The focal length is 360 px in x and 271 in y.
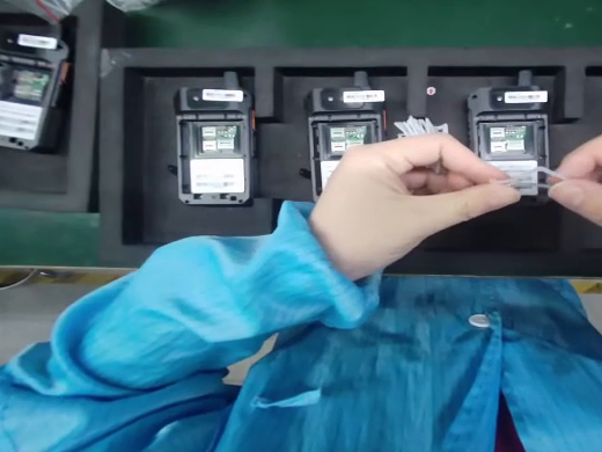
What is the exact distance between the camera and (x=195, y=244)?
22.4cm

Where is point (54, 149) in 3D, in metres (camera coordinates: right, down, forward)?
(-0.195, -0.086, 0.358)

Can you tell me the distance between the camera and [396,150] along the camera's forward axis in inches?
6.42

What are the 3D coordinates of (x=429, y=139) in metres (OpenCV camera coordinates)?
(0.061, -0.055, 0.162)

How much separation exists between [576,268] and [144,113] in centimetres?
40.1

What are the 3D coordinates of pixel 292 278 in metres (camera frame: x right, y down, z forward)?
(-0.002, 0.031, 0.172)

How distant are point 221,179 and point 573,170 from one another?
0.825ft

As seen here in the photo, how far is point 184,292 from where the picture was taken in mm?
209

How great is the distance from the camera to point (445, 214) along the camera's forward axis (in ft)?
0.524

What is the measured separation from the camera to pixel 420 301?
0.308 metres

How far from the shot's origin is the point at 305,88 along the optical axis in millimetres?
296

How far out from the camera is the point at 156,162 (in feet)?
1.112

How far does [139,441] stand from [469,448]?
0.496 ft

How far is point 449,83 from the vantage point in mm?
259

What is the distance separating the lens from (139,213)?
0.351 metres

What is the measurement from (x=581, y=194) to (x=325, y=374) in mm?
203
